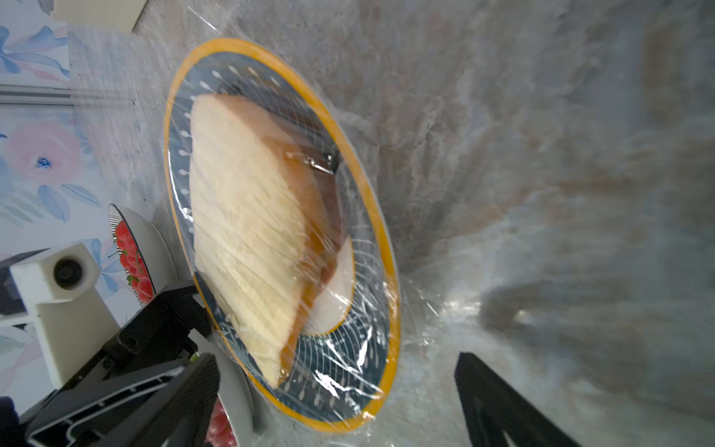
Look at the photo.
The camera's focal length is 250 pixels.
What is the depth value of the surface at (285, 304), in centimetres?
Approximately 13.1cm
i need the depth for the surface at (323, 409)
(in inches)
Approximately 6.4in
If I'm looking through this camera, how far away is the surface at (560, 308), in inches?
Approximately 3.5in
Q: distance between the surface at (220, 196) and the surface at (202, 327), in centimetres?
Approximately 16.9cm
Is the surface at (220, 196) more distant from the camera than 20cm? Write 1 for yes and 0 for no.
0
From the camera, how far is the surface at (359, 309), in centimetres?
Approximately 12.8cm
